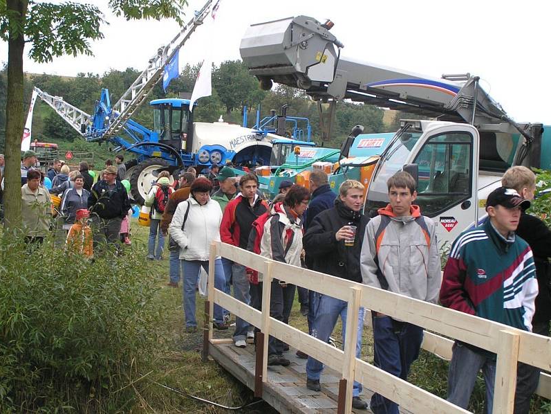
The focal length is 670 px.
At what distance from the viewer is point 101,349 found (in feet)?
15.9

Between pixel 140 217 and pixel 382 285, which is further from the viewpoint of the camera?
pixel 140 217

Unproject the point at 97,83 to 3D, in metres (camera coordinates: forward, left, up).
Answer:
(67.05, 17.83, 12.39)

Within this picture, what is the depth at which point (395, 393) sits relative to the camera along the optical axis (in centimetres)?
383

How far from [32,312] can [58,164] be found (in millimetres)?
14984

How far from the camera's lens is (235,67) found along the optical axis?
56779 mm

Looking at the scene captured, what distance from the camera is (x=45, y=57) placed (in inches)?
269

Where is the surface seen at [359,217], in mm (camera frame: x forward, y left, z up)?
(5215, -653, -78)

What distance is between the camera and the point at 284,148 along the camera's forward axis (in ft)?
65.9

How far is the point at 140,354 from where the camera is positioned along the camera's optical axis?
5210mm

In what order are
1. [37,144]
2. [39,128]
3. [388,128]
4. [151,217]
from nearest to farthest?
[151,217] → [388,128] → [37,144] → [39,128]

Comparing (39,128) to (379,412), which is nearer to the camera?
(379,412)

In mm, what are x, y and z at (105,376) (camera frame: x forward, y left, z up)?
(4917, 1252, -1249)

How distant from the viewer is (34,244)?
5.09 m

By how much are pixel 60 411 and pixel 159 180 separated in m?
6.61

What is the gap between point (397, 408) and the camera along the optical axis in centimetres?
418

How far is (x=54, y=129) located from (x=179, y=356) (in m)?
57.5

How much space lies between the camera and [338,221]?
204 inches

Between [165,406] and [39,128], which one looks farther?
[39,128]

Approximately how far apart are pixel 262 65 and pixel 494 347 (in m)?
8.44

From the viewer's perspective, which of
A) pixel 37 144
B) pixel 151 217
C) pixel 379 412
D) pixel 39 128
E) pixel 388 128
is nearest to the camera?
pixel 379 412

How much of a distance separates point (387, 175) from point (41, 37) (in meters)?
5.31

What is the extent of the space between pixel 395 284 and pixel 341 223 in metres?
0.99
